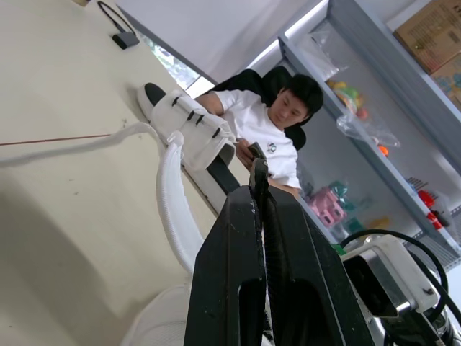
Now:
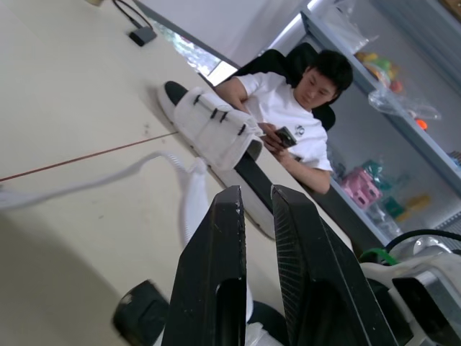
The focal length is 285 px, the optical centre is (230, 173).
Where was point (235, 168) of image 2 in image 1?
[207, 169]
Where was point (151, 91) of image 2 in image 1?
[131, 91]
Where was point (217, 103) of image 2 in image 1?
[194, 106]
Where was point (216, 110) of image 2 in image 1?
[193, 113]
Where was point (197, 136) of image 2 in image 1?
hidden
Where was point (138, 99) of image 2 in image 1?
[118, 96]
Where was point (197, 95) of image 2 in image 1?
[176, 97]
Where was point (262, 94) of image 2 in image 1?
[238, 110]
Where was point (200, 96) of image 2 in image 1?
[178, 99]
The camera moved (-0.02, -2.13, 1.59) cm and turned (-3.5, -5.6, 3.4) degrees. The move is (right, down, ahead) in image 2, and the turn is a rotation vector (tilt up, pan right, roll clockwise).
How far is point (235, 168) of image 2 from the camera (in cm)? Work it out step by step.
Same point in image 1: (207, 169)
Lens distortion: small
Without the rotation = (207, 169) rotated by (3.5, 5.6, -3.4) degrees = (234, 152)
Disparity in y = 152 - 168 = -16 px
Pixels from centre = 152 - 173 = -21 px
Depth = (focal length × move down - pixels from centre × move ahead) / disparity = (285 × (-2.13) - (-21) × 1.59) / (-16) = (-607.05 - (-33.39)) / (-16) = -573.66 / (-16) = 35.9 cm
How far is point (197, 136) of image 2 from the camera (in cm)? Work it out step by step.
Same point in image 1: hidden, so can't triangulate
Estimated depth ≈ 35.9 cm
